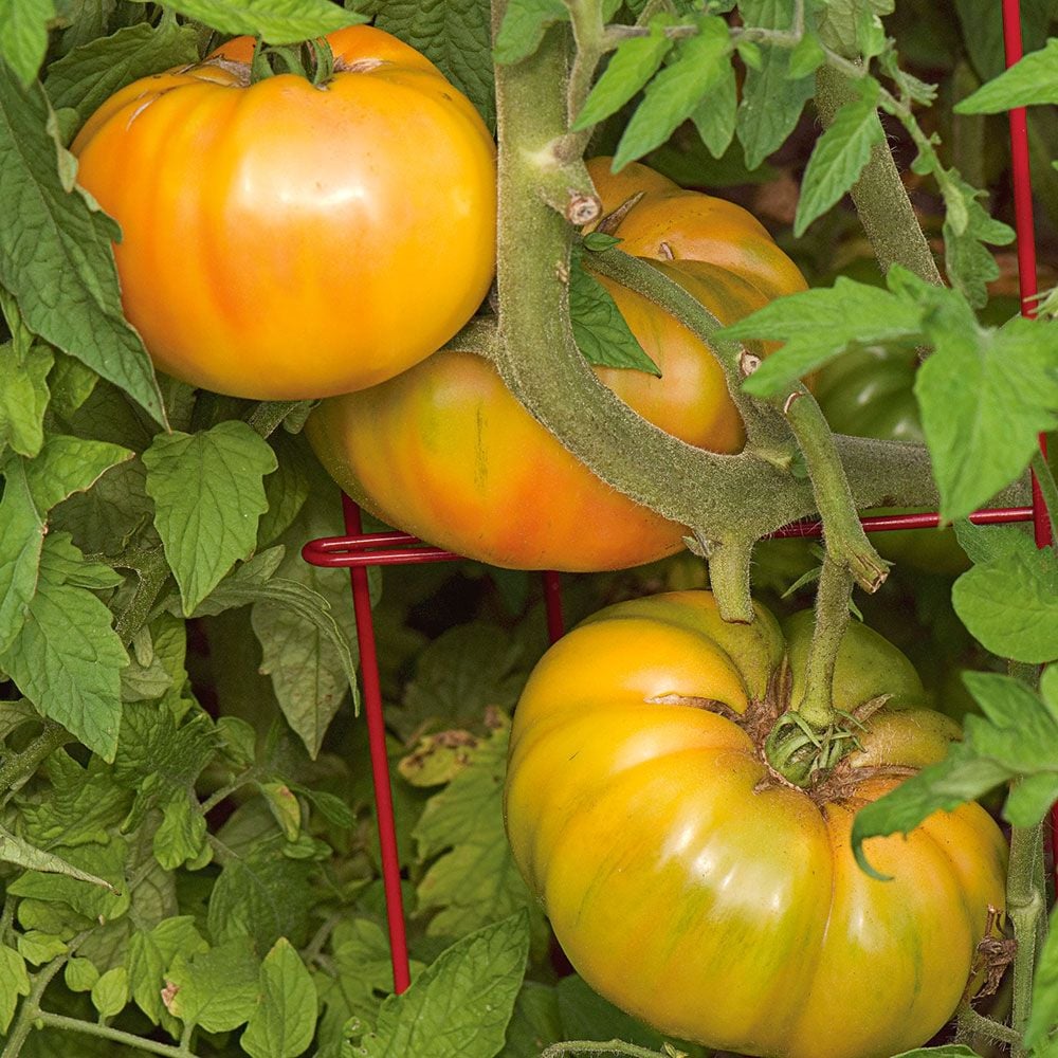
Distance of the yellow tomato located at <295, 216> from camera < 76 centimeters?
Yep

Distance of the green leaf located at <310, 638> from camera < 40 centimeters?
Nope

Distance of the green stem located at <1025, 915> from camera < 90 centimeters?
Yep

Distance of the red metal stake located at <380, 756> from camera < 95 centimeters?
Yep

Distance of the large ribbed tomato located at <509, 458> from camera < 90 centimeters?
Yep

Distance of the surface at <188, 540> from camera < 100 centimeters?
Yep

